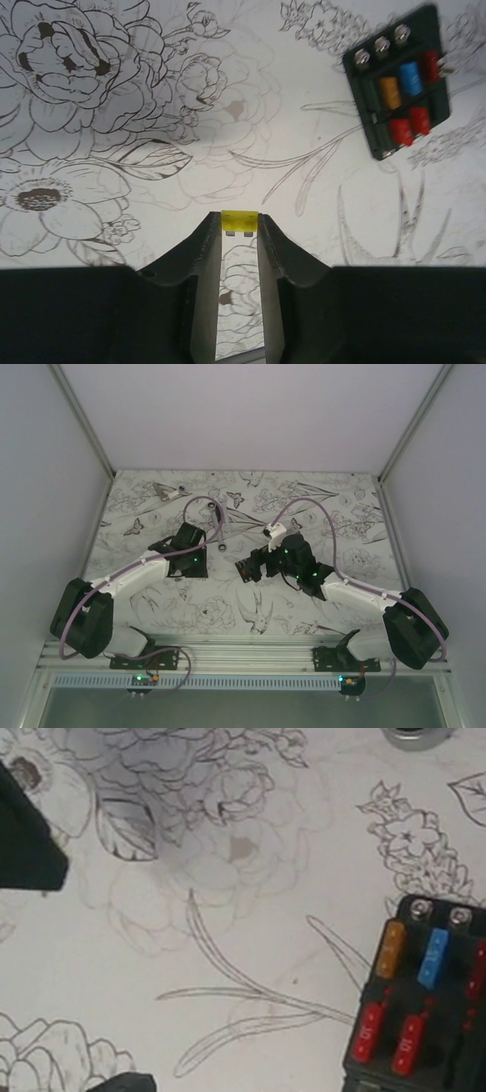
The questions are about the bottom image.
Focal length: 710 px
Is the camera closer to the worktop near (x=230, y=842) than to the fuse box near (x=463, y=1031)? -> no
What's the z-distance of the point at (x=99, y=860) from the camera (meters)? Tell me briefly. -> The point at (x=99, y=860) has a depth from the camera of 0.340 meters.
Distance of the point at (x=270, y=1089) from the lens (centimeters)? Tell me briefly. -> From the viewpoint of this photo, the point at (x=270, y=1089) is 26.9 centimeters away.
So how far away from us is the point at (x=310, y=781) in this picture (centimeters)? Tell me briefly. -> The point at (x=310, y=781) is at a depth of 30.5 centimeters.
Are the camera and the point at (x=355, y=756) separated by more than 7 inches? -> yes
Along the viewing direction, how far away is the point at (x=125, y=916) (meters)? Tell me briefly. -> The point at (x=125, y=916) lies at roughly 0.324 meters from the camera.
